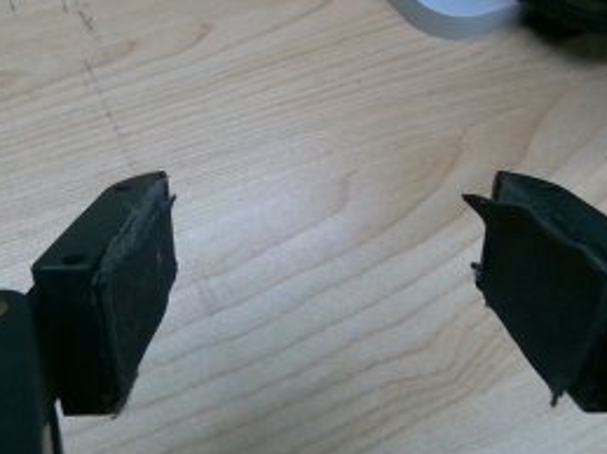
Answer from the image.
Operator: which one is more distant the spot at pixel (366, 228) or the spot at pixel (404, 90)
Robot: the spot at pixel (404, 90)
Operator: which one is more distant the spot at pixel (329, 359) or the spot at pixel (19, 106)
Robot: the spot at pixel (19, 106)
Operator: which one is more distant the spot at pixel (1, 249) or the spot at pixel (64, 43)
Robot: the spot at pixel (64, 43)
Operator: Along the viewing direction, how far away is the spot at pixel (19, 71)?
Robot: 7.7 inches
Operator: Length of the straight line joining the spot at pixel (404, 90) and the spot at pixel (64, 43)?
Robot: 5.6 inches
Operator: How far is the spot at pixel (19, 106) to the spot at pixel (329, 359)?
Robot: 5.8 inches
